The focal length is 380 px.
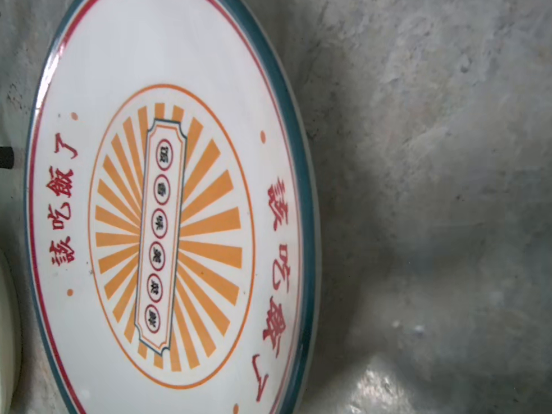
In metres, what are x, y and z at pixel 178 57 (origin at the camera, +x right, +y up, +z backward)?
(-0.036, 0.053, -0.150)

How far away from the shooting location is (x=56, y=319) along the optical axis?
0.208m

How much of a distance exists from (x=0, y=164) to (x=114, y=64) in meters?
0.185

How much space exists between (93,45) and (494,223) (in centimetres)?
17.8

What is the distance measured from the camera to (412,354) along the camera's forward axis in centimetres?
10.3

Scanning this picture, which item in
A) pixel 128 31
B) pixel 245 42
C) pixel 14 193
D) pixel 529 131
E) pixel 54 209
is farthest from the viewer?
pixel 14 193

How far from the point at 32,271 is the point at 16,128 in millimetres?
132

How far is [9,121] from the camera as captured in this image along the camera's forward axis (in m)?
0.309

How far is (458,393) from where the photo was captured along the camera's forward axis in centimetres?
9.5

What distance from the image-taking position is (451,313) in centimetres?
9.6

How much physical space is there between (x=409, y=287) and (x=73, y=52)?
7.15 inches

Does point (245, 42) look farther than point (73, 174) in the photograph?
No

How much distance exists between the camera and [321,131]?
12.2 centimetres

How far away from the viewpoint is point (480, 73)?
9.1 cm

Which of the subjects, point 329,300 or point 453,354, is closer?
point 453,354

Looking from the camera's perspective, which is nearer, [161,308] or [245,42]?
[245,42]

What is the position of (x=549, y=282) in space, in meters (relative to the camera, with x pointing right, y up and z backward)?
(0.063, -0.016, -0.082)

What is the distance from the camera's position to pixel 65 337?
0.204 meters

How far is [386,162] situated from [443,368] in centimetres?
5.5

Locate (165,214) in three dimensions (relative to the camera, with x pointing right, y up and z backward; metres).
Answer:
(-0.046, -0.004, -0.168)

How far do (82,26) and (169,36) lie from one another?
2.30 inches

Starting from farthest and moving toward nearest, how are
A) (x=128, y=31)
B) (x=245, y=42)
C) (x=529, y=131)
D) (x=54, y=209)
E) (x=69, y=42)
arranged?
(x=54, y=209) → (x=69, y=42) → (x=128, y=31) → (x=245, y=42) → (x=529, y=131)

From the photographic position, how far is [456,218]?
9.5cm
